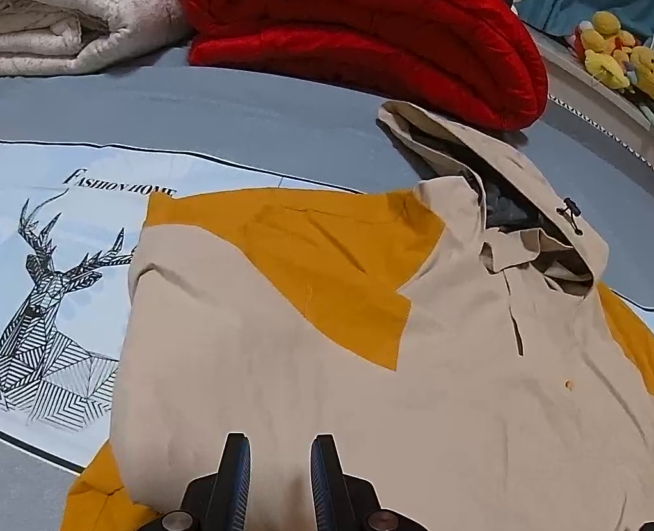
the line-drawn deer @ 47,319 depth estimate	24.1 cm
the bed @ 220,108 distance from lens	46.4 cm
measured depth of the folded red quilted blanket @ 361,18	48.3 cm
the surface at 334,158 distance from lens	43.6 cm
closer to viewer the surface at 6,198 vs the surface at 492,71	The surface at 6,198
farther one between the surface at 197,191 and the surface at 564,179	The surface at 564,179
